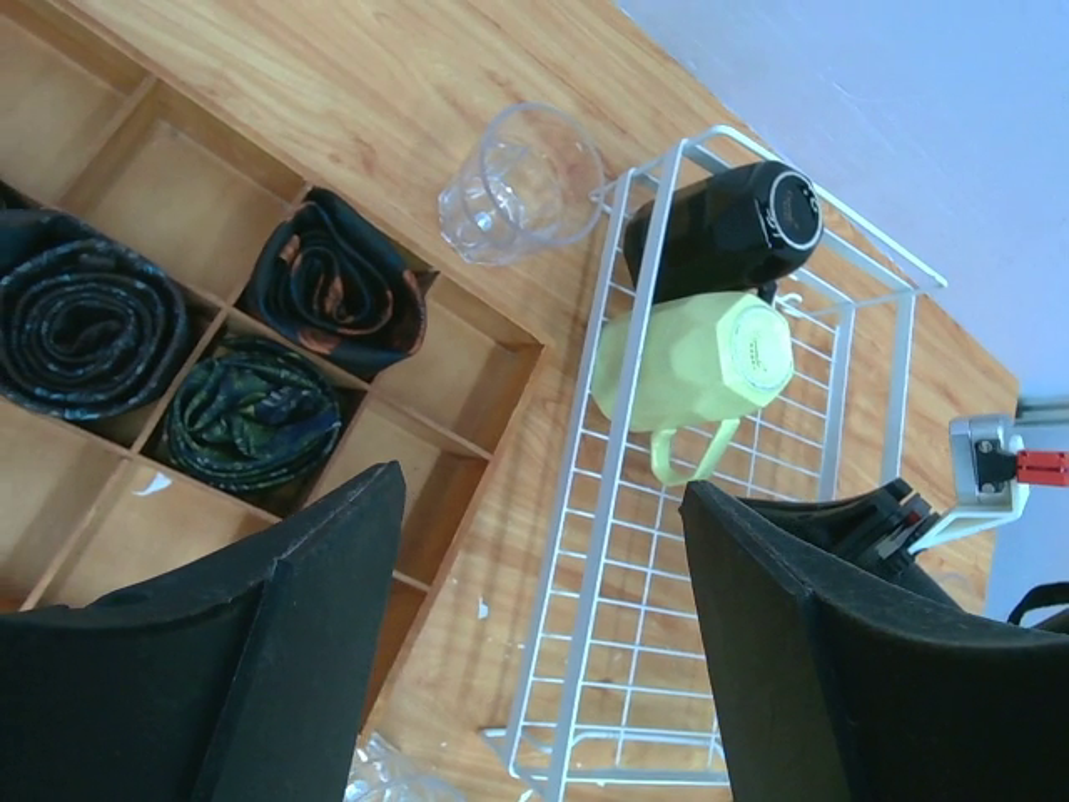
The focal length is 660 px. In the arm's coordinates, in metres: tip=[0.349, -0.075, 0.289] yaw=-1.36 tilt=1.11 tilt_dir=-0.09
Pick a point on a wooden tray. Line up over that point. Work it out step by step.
Wooden tray: at (486, 426)
Where the gripper would land: (305, 494)
Error right in the image ~ 0.106 m
Error up in the image ~ 0.048 m
Image right, in the arm's axes = (cos(yaw), sin(yaw)) = (cos(-1.36), sin(-1.36)) = (0.209, -0.978)
Image up, in the arm's axes = (-sin(yaw), cos(yaw)) = (0.978, 0.209)
Move = error right * image right + error up * image up = 0.106 * (0.209, -0.978) + 0.048 * (0.978, 0.209) = (0.069, -0.094) m
Target = tip + move = (0.349, -0.075) + (0.069, -0.094) = (0.418, -0.169) m
Length of the move = sqrt(0.069**2 + (-0.094)**2) = 0.117 m
Lined up before moving (within 0.02 m)? 0.117 >= 0.02, so no
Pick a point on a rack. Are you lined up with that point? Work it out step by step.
Rack: at (652, 553)
Where the gripper would land: (305, 494)
Error right in the image ~ 0.262 m
Error up in the image ~ -0.037 m
Image right, in the arm's axes = (cos(yaw), sin(yaw)) = (cos(-1.36), sin(-1.36)) = (0.209, -0.978)
Image up, in the arm's axes = (-sin(yaw), cos(yaw)) = (0.978, 0.209)
Move = error right * image right + error up * image up = 0.262 * (0.209, -0.978) + (-0.037) * (0.978, 0.209) = (0.019, -0.264) m
Target = tip + move = (0.349, -0.075) + (0.019, -0.264) = (0.368, -0.339) m
Length of the move = sqrt(0.019**2 + (-0.264)**2) = 0.265 m
Lined up (within 0.02 m)? 0.265 >= 0.02, so no
